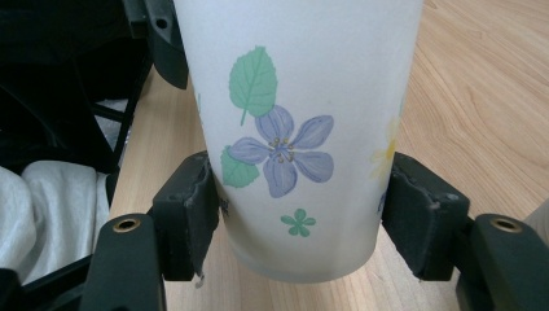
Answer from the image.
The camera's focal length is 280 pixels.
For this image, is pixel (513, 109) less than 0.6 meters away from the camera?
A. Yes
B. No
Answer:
A
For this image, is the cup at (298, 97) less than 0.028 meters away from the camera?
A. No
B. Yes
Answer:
A
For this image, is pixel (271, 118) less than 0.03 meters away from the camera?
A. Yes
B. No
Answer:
B
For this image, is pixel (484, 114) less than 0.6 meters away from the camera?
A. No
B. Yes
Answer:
B
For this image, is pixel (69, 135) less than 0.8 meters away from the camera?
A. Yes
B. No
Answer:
A
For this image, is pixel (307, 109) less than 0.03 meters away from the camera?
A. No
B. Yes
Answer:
A
